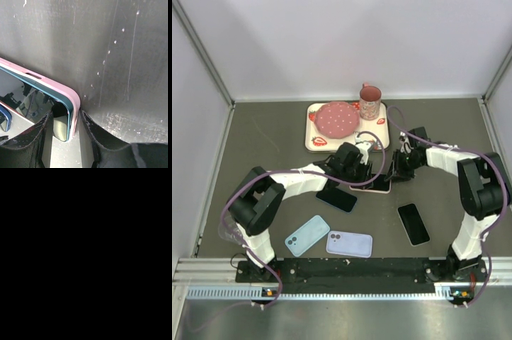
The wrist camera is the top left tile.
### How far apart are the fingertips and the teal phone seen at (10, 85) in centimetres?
7.6 centimetres.

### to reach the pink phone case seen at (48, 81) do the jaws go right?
No

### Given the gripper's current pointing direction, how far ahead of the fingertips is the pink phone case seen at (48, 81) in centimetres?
2.0 centimetres or so.

